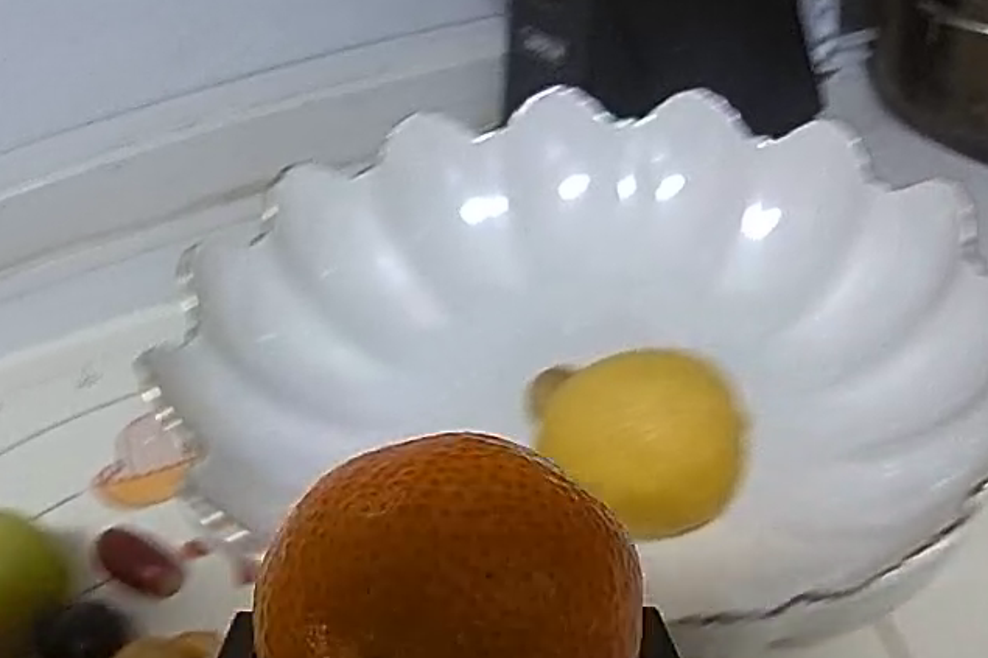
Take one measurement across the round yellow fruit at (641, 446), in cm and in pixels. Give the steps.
True size ~ 5.4 cm
Edge pixels: (641, 349), (641, 539)
Apparent size = 539 - 349 = 190 px
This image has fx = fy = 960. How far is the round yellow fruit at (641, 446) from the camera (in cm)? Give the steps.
Distance = focal length * true size / apparent size = 960 * 5.4 / 190 = 27.3 cm
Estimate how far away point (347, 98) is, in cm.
51.8
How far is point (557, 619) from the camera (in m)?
0.096
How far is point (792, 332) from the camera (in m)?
0.355
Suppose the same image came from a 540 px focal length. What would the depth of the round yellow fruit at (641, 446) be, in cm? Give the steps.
Distance = focal length * true size / apparent size = 540 * 5.4 / 190 = 15.3 cm
